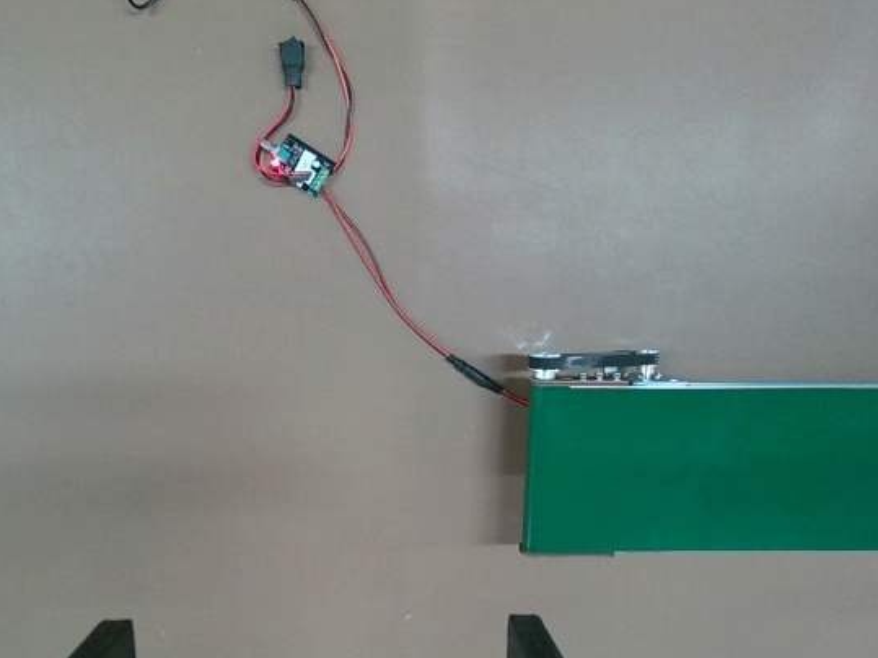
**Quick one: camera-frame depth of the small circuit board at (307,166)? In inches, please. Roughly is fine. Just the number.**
22

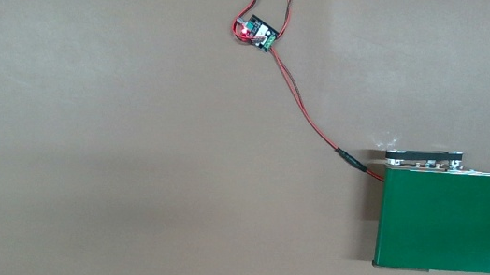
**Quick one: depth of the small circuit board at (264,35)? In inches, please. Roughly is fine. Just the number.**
22

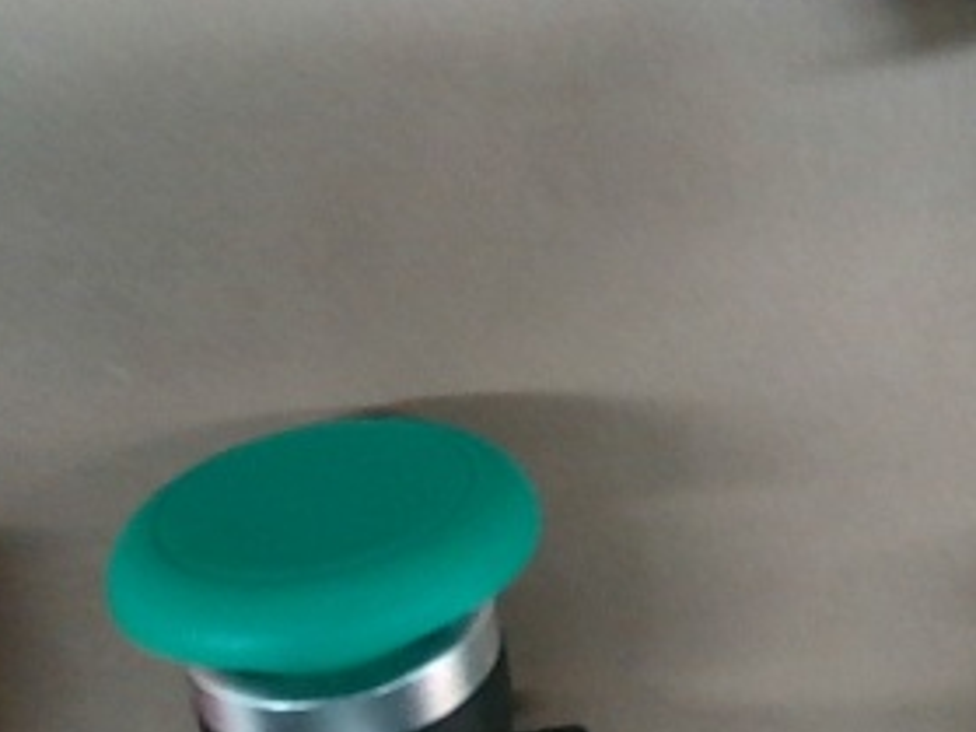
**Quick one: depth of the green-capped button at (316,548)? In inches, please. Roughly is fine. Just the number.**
5

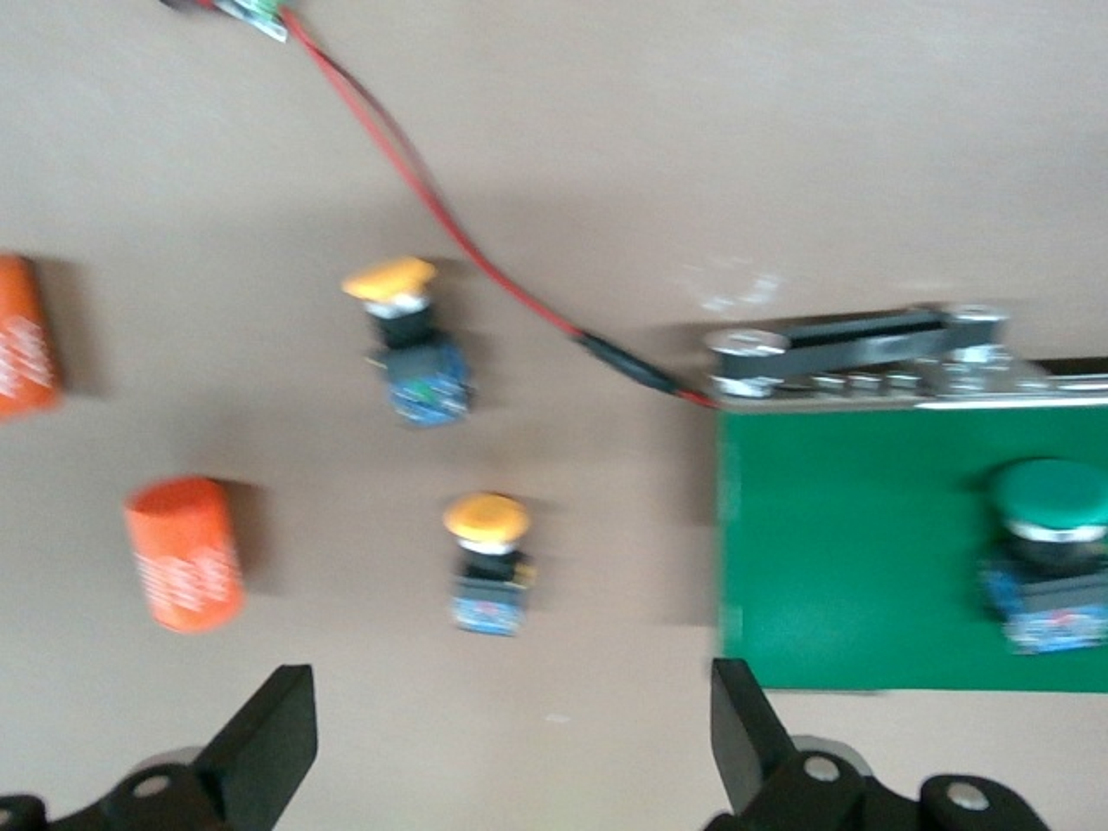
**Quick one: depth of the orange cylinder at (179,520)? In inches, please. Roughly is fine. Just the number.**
14

